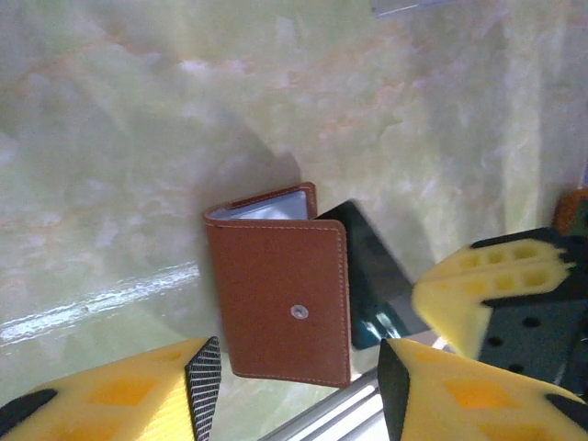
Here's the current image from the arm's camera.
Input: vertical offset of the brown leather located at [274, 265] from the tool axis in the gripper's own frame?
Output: down by 1.5in
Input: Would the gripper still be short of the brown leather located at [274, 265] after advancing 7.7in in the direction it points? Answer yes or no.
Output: no
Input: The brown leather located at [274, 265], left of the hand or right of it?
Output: left
